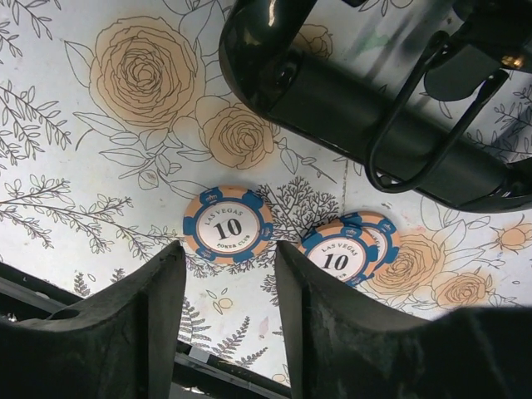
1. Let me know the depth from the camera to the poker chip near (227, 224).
16.0 cm
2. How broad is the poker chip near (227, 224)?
4.0 cm
